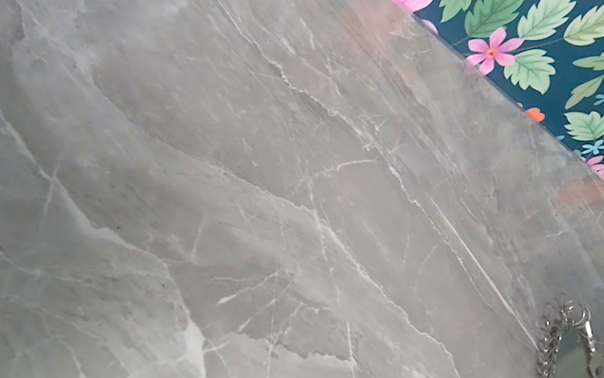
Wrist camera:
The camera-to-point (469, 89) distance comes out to 0.466 m.
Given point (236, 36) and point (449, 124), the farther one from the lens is point (449, 124).
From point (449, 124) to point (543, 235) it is 0.162 m.
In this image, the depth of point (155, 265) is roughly 0.208 m.
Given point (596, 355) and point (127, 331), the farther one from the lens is point (596, 355).
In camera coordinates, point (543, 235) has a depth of 0.469 m.
